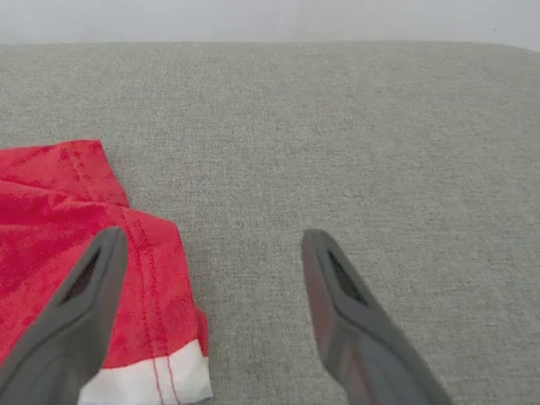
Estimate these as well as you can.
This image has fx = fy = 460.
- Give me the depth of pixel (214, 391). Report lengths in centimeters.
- 16.2 centimeters
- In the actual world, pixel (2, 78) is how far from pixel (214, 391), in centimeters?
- 25.7 centimeters
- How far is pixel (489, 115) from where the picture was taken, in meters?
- 0.315 meters
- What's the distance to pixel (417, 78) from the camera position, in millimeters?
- 343 millimeters
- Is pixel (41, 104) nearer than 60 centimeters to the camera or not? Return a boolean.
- True
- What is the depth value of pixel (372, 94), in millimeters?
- 317 millimeters
